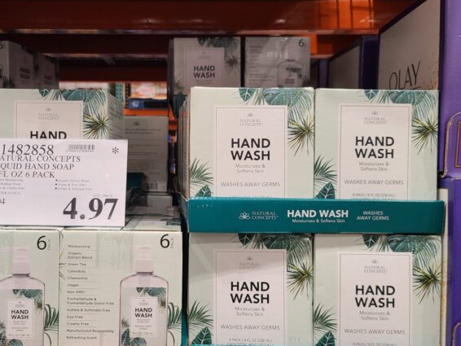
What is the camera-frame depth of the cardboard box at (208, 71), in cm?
109.7
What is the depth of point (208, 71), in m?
1.02
